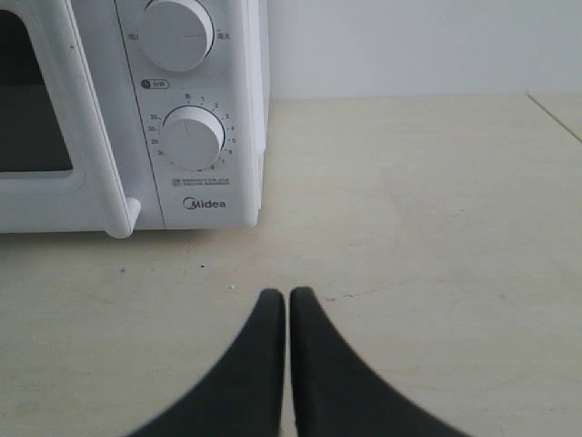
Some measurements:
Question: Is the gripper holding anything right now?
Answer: No, nothing

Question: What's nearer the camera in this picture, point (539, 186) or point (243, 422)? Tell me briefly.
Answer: Point (243, 422).

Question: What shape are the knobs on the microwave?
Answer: Round

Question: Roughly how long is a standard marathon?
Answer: About 42 kilometres

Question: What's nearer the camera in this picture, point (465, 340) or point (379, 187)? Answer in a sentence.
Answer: Point (465, 340) is nearer.

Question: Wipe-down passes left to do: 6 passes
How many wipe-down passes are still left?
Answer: There are 6 wipe-down passes left to do.

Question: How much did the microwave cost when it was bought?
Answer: I can't tell the microwave's price from a photo.

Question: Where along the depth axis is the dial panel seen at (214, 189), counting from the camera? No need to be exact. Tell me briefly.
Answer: About 36 cm from the camera.

